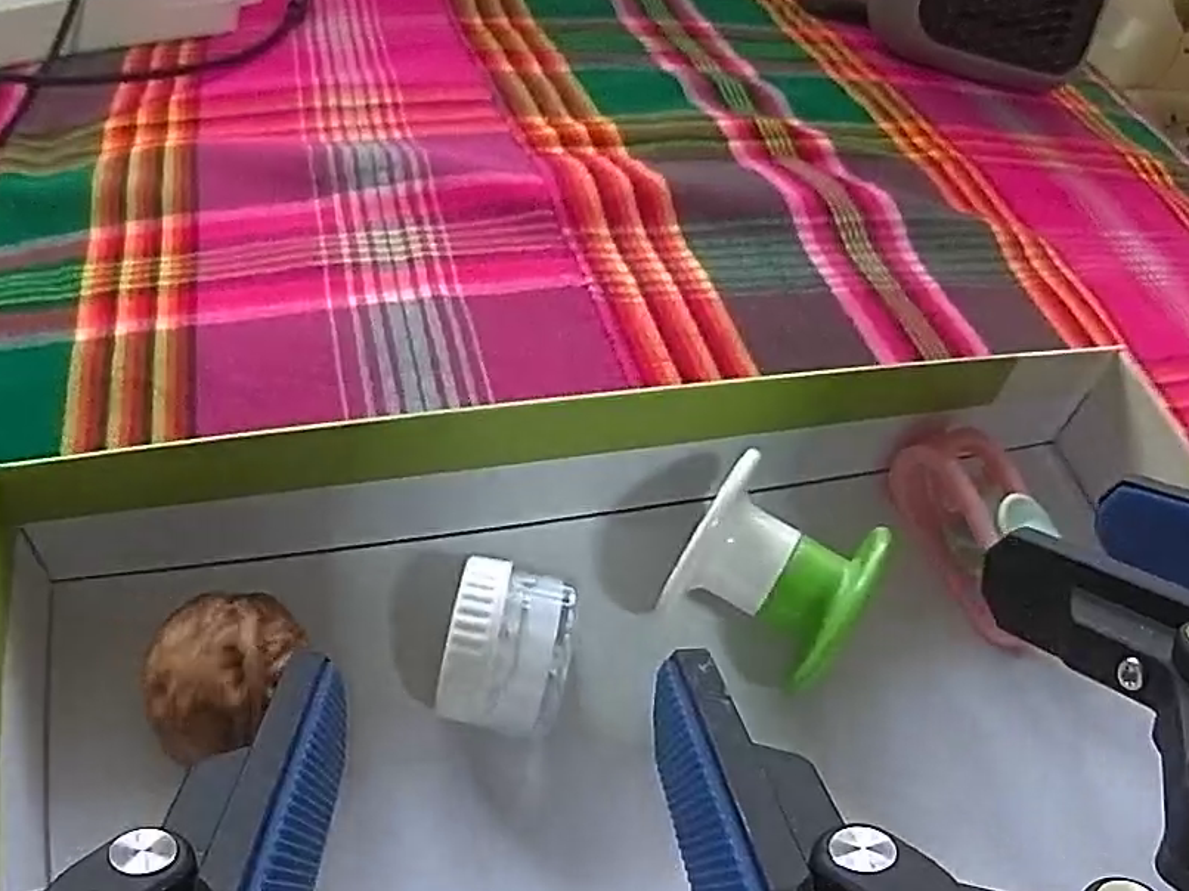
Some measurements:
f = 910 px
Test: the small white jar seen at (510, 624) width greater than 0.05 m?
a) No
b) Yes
a) No
